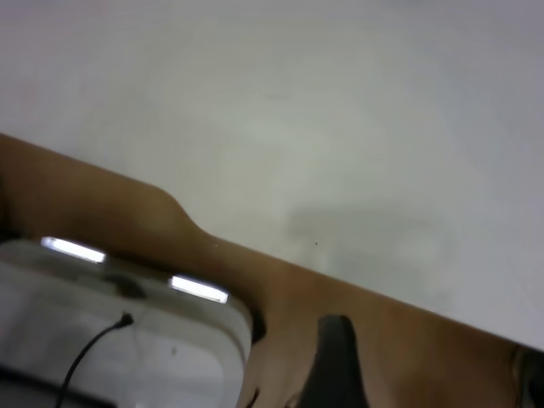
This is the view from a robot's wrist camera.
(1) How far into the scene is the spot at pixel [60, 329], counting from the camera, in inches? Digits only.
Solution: 17
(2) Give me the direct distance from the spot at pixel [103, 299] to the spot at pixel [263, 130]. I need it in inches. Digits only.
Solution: 8
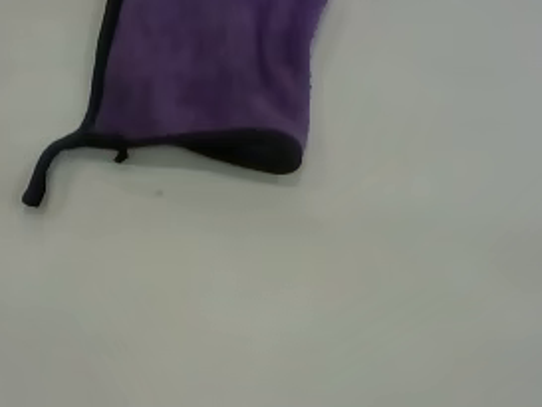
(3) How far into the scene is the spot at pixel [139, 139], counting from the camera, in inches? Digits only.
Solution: 22
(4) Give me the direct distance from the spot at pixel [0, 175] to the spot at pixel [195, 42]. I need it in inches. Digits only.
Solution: 5
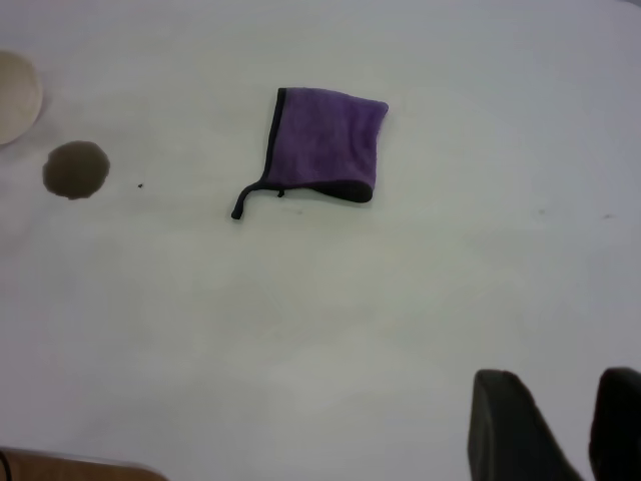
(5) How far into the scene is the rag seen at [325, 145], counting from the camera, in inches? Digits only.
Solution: 23
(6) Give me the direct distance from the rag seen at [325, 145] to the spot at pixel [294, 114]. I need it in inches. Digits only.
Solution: 2
